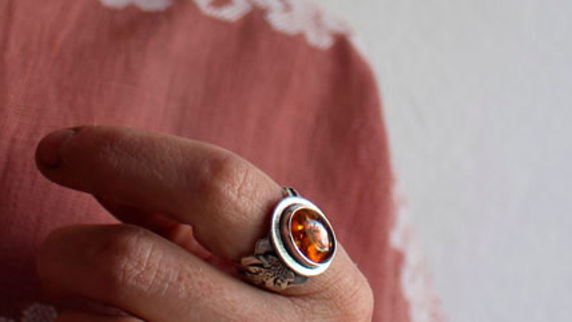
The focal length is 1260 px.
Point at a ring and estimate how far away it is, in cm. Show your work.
Location: (290, 245)
Edge pixels: (259, 285), (320, 209)
Apparent size = √((320 - 259)² + (285 - 209)²) = 97 px
Real size ≈ 2.2 cm
Distance = focal length · real size / apparent size = 1260 · 2.2 / 97 = 28.6 cm
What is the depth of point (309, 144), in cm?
38.1
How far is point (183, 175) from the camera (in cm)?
27.9
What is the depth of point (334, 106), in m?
0.387
